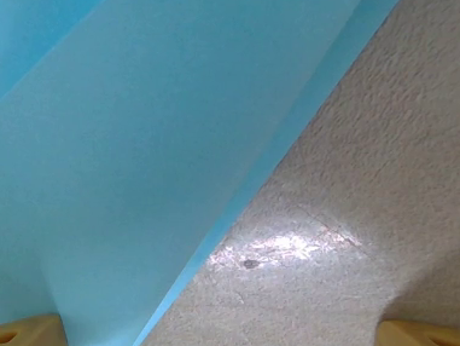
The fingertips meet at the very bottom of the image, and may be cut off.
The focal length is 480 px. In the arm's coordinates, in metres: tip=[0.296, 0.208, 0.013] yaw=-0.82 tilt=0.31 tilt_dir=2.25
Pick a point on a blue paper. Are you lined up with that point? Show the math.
Blue paper: at (81, 203)
Where the gripper would land: (234, 314)
Gap right in the image ≈ -0.025 m
Gap up in the image ≈ 0.029 m
Image right, in the arm's axes = (cos(yaw), sin(yaw)) = (cos(-0.82), sin(-0.82)) = (0.682, -0.731)
Image up, in the arm's axes = (-sin(yaw), cos(yaw)) = (0.731, 0.682)
Move = gap right × image right + gap up × image up = -0.025 × (0.682, -0.731) + 0.029 × (0.731, 0.682) = (0.004, 0.038) m
Goal = tip + move = (0.296, 0.208) + (0.004, 0.038) = (0.300, 0.246) m
Length of the move = √(0.004² + 0.038²) = 0.038 m
Lined up (within 0.02 m)? 0.038 ≥ 0.02, so no
